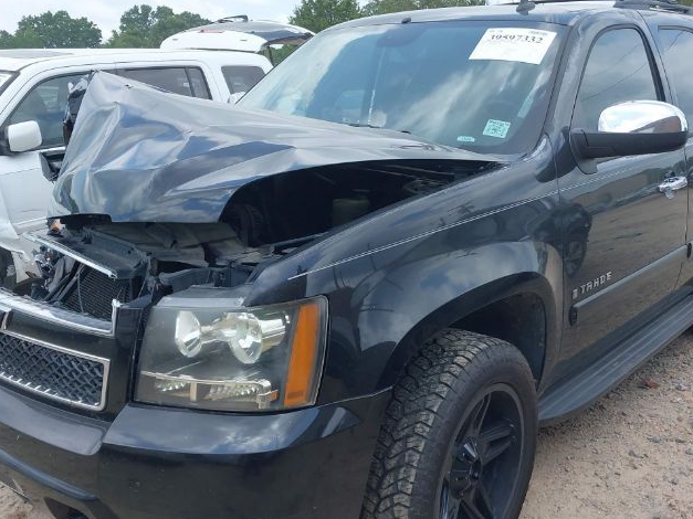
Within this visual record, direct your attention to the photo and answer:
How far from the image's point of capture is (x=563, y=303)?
2690 millimetres

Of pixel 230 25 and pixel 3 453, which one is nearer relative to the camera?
pixel 3 453

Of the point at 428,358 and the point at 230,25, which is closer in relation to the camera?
the point at 428,358

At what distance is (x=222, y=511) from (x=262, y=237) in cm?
82

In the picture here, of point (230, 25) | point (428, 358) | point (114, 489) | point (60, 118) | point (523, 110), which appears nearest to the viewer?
point (114, 489)

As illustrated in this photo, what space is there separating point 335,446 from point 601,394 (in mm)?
1567

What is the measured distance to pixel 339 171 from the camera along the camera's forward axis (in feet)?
7.26

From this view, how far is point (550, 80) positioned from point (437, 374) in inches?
52.6

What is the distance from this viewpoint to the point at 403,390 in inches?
83.3

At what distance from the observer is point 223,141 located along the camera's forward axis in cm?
225

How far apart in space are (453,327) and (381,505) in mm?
707

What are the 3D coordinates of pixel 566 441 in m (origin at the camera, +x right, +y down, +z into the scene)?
(1.02, 0.84, 3.42)

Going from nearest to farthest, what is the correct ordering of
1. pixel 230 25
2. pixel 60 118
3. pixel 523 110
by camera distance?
pixel 523 110
pixel 60 118
pixel 230 25

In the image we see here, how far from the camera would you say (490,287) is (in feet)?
7.44

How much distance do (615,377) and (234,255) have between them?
184 centimetres

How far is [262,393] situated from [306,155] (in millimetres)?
710

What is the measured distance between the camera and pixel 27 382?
82.9 inches

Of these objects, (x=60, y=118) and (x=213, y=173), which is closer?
(x=213, y=173)

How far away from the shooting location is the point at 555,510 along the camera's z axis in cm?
287

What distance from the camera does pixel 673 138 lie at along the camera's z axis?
2.67 metres

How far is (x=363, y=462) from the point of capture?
76.5 inches

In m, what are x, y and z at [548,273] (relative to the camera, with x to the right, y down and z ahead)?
(0.69, 0.05, 2.53)

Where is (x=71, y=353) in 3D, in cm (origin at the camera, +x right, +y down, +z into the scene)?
(-72, 25, 198)
